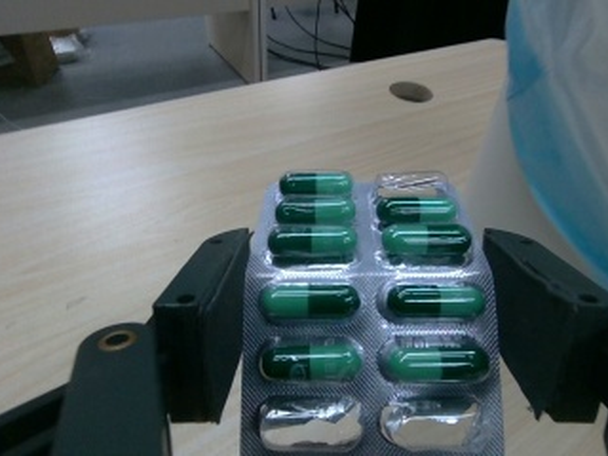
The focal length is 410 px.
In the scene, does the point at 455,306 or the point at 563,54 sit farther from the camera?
the point at 563,54

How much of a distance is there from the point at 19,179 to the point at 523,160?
0.335 m

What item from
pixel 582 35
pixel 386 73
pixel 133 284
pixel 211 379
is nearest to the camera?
pixel 211 379

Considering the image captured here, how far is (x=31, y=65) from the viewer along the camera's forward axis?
1650 millimetres

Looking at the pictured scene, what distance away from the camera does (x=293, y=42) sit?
203.6 centimetres

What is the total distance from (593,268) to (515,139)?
63 mm

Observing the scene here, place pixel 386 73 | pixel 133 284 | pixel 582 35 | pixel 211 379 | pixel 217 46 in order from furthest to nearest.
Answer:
pixel 217 46 > pixel 386 73 > pixel 133 284 > pixel 582 35 > pixel 211 379

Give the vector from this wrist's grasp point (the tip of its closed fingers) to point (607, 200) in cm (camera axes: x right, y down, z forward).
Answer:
(9.4, -1.8, 3.1)

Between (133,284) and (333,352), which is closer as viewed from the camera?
(333,352)

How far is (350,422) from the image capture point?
7.2 centimetres

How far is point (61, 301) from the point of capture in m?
0.244

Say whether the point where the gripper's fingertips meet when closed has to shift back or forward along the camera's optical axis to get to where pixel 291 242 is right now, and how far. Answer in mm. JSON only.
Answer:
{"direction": "back", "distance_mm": 29}

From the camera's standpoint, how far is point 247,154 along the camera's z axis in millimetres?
351

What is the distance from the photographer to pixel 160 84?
1.756 m

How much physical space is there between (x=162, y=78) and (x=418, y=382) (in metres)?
1.943

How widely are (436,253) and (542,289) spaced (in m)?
0.020

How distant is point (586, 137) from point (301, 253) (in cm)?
12.3

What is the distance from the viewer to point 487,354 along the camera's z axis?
0.240 feet

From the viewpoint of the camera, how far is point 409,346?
74 mm

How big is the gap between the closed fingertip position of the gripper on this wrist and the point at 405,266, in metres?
0.031

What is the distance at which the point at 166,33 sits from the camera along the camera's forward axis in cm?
211.3

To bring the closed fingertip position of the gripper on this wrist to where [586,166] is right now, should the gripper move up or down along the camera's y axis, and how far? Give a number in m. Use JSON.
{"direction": "up", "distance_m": 0.030}

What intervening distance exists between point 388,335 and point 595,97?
0.120 metres

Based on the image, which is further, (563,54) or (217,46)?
(217,46)

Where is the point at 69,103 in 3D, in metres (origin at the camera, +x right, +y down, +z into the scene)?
(-0.883, -0.470, 1.613)

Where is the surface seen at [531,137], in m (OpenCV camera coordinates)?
(0.092, -0.037, 0.161)

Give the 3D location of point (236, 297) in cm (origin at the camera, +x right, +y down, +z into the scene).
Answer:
(-1.3, 1.3, 8.1)
